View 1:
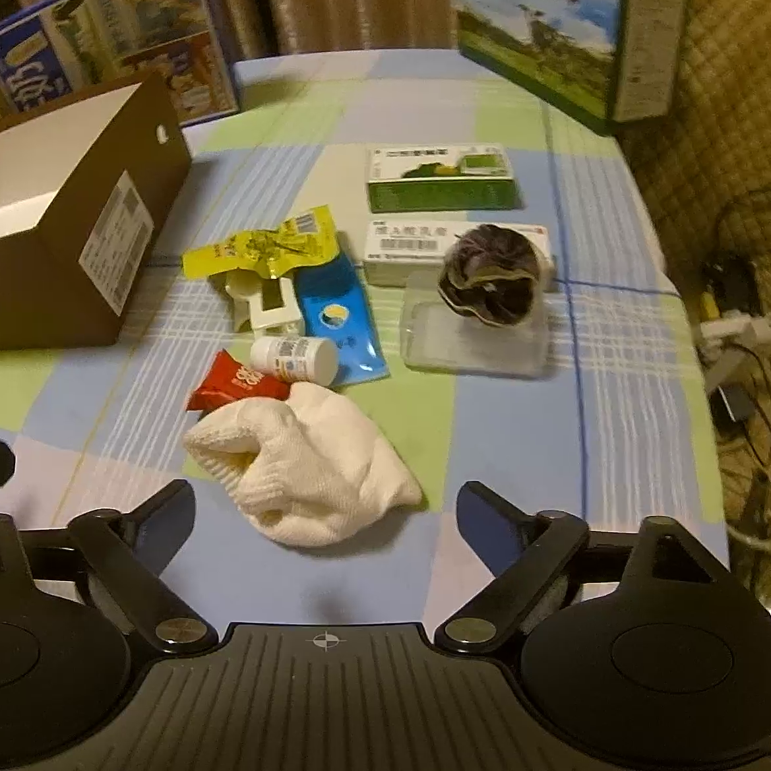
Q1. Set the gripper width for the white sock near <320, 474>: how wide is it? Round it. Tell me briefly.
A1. 8 cm wide.

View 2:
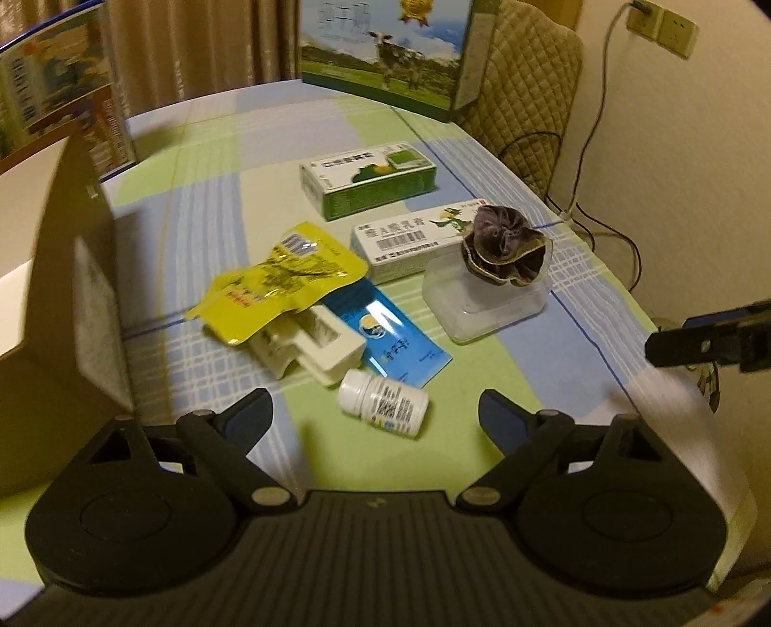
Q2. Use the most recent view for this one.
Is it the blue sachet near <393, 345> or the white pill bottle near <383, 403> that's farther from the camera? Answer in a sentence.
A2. The blue sachet is further.

